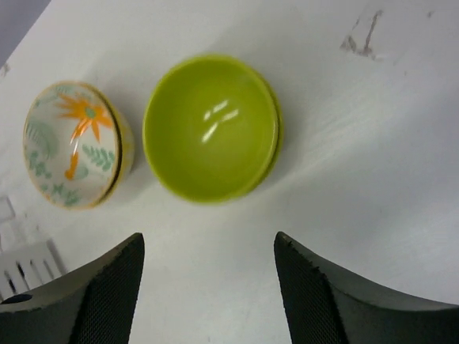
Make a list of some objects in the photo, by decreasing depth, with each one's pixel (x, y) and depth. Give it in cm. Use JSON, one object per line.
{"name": "white floral bowl", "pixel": [77, 148], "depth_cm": 34.3}
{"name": "green bowl", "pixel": [210, 123], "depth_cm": 27.4}

